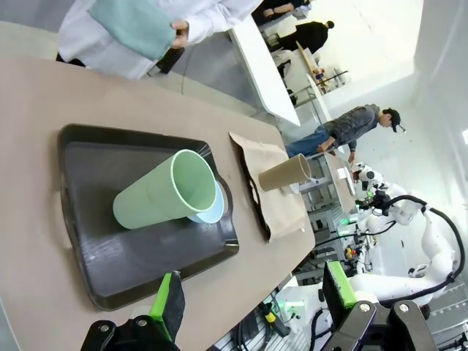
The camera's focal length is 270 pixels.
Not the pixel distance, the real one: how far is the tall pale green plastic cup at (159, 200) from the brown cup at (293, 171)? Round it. 55 centimeters
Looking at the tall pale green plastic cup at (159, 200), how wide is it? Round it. 7 centimeters
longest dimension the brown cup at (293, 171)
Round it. 18 centimeters
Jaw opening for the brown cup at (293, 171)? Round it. 7 centimeters
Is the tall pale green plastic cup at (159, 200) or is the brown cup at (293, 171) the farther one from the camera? the brown cup
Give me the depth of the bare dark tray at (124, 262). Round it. 39 centimeters
